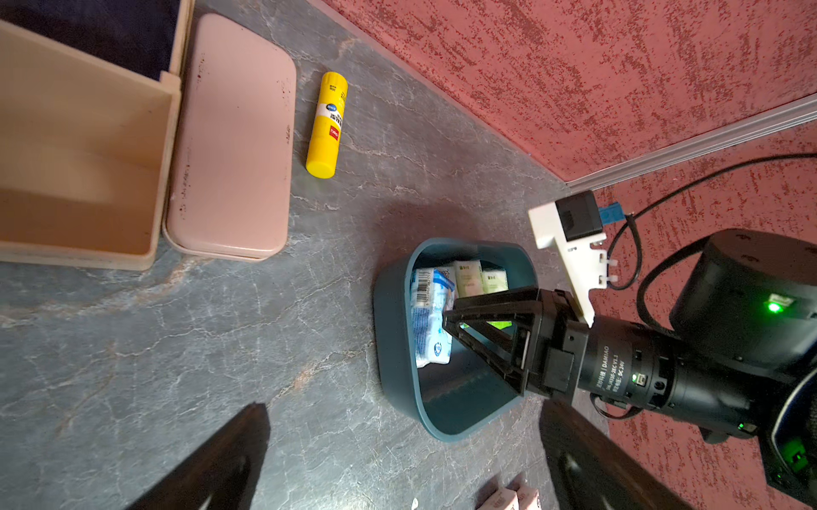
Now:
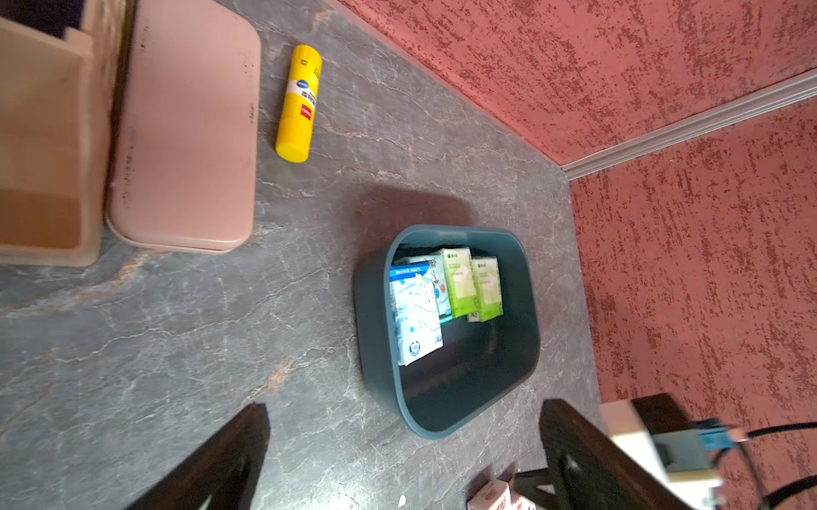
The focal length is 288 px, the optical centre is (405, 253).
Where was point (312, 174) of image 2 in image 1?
[336, 189]
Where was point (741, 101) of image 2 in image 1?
[741, 123]
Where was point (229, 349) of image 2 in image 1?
[261, 349]
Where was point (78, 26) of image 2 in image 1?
[168, 69]
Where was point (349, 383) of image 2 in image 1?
[367, 386]
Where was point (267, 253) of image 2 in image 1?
[296, 262]
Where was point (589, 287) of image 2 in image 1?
[594, 301]
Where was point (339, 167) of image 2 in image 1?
[361, 182]
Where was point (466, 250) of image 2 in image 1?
[477, 262]
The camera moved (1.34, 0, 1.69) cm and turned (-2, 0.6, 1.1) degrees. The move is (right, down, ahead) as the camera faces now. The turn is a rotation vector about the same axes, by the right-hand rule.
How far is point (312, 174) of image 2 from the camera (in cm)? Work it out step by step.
Match in image 1: (336, 189)
Lens distortion: small
Without the rotation = (336, 189) rotated by (2, -0.6, -1.1) degrees = (331, 180)
Shift in x = 331 − 312 = 19 px
Pixels from centre = 331 − 405 = -74 px
Depth = (focal length × move right − pixels from centre × move ahead) ÷ shift = (288 × 1.34 − (-74) × 1.69) ÷ 19 = (385.92 − (-125.06)) ÷ 19 = 510.98 ÷ 19 = 26.9 cm
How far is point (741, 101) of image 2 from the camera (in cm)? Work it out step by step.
Match in image 1: (741, 123)
Lens distortion: small, but non-square pixels can throw off triangulation
Depth ≈ 55.4 cm
